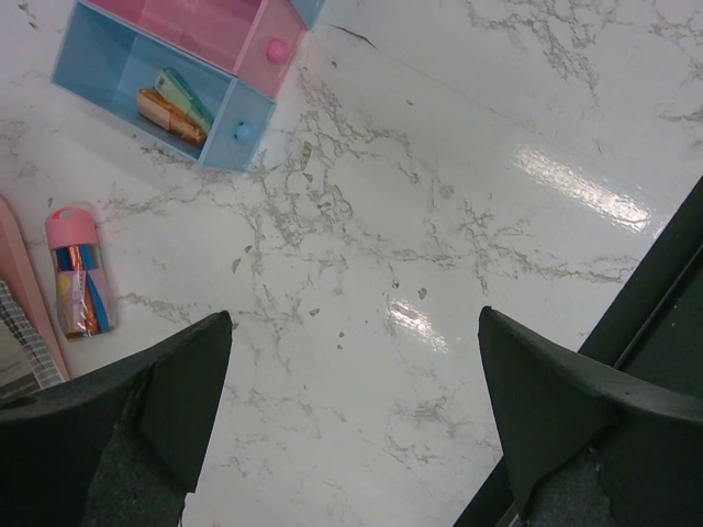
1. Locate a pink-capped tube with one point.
column 80, row 276
